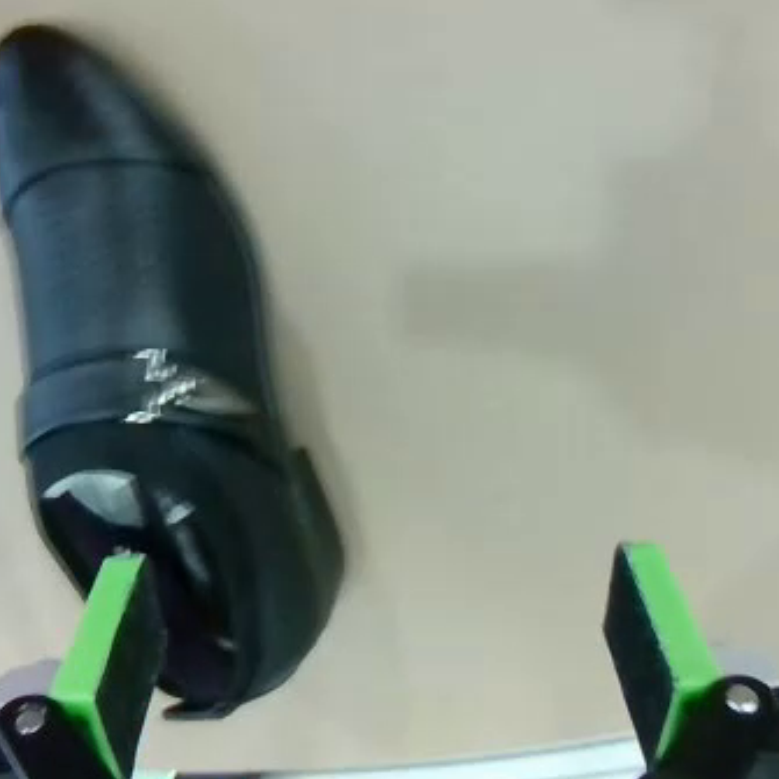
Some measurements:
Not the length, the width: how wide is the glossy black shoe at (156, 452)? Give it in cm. 9.3 centimetres
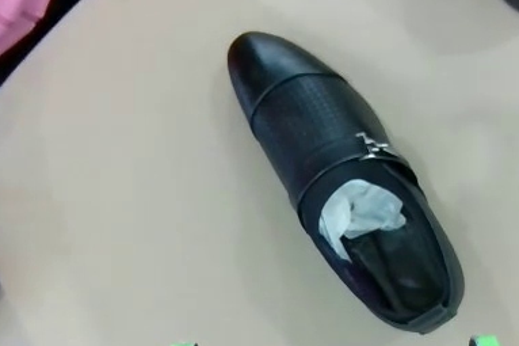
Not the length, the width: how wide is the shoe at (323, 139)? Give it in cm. 7.6 centimetres
